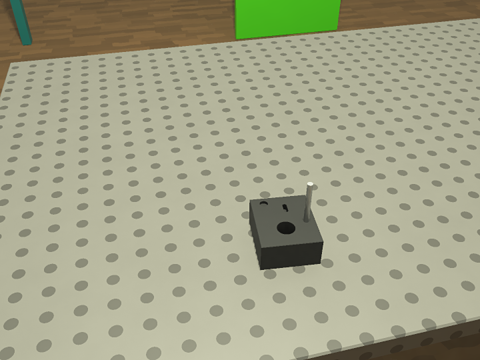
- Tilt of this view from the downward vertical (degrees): 53
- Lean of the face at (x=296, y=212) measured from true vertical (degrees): 90
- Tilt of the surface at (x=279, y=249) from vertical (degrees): 1
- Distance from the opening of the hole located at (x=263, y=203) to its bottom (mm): 4
